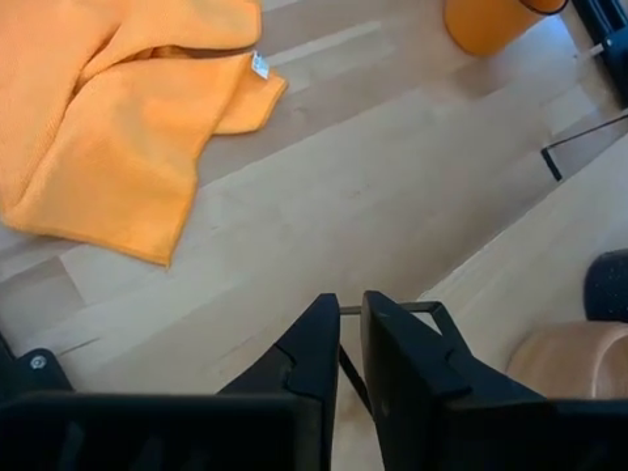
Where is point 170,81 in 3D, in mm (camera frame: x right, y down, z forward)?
(-127, -136, 370)

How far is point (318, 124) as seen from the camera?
1.491 feet

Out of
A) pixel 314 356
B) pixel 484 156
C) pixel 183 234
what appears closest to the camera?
pixel 314 356

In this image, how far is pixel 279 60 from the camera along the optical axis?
450mm

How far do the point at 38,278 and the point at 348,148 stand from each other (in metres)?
0.318

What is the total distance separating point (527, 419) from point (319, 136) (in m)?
0.432

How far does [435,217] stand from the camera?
19.43 inches

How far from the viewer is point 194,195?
376 mm

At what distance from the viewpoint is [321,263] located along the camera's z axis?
0.426 meters

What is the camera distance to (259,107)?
0.418 meters

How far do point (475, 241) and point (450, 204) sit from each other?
0.054 meters

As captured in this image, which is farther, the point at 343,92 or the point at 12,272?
the point at 343,92

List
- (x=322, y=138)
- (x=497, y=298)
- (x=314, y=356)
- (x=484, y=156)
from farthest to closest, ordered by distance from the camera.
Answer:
1. (x=484, y=156)
2. (x=322, y=138)
3. (x=497, y=298)
4. (x=314, y=356)

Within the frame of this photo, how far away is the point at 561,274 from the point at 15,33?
1.603 feet

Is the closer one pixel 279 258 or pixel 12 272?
pixel 12 272

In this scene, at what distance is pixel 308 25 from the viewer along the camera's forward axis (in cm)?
47.2

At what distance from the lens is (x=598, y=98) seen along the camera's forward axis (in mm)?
662

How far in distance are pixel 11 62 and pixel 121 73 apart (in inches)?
3.49

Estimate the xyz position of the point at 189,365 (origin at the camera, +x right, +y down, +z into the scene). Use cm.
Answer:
(-10.8, 11.2, 36.0)

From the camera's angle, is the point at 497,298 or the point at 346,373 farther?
the point at 346,373

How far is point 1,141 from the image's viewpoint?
32.6 centimetres

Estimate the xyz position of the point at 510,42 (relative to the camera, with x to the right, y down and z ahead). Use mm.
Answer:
(277, -272, 603)

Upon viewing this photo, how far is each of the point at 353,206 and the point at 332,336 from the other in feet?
1.241
